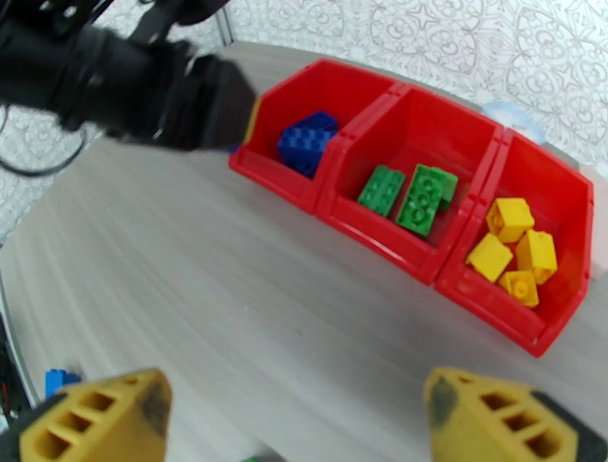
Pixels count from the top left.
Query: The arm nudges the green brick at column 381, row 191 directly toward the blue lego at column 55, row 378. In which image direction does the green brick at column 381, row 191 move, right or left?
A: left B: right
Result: A
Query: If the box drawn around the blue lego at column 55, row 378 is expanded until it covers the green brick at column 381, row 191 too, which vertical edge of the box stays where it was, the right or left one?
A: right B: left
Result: B
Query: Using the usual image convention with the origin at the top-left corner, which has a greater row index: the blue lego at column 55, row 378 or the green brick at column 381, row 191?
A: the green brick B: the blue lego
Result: B
